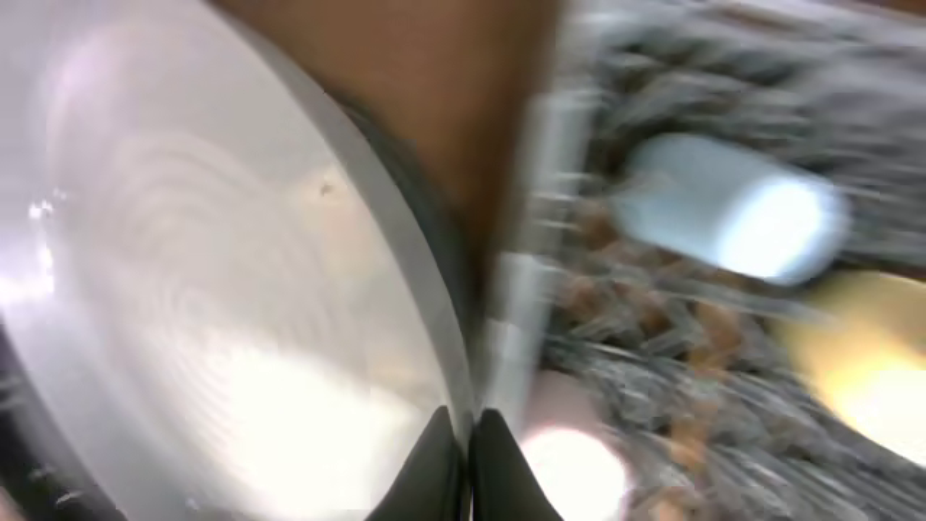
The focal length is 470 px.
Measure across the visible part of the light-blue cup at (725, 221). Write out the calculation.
Physical size ≈ 6.8 cm
Opposite edges: (711, 263), (751, 150)
Size in pixels = √((751 - 711)² + (263 - 150)²) = 120 px
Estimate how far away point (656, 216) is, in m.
0.274
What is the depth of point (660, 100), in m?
0.316
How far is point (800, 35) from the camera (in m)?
0.277
